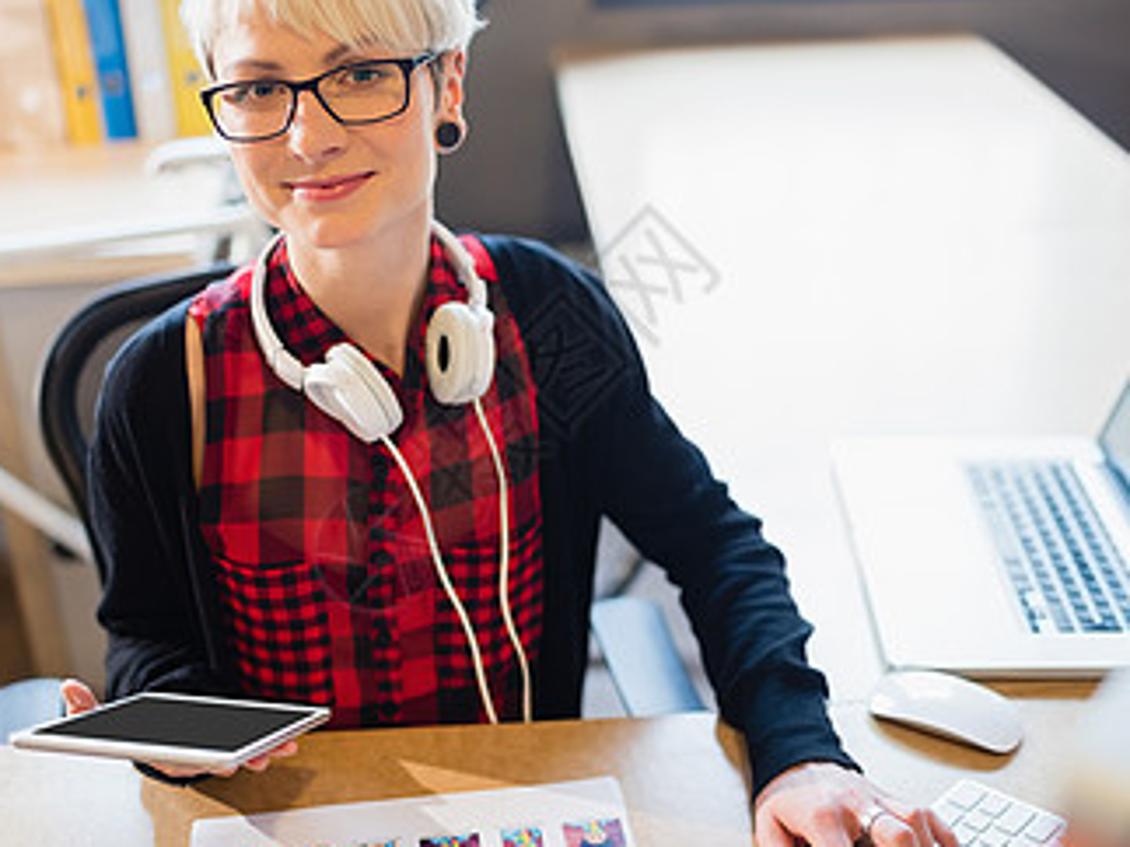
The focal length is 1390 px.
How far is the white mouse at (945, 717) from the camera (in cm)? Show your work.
Opposite edges: (874, 686), (1025, 732)
Physical size: about 11.7 cm
Size in pixels = sqrt((1025 - 874)^2 + (732 - 686)^2) = 158 px
Depth = focal length * physical size / size in pixels = 1390 * 11.7 / 158 = 102.9 cm
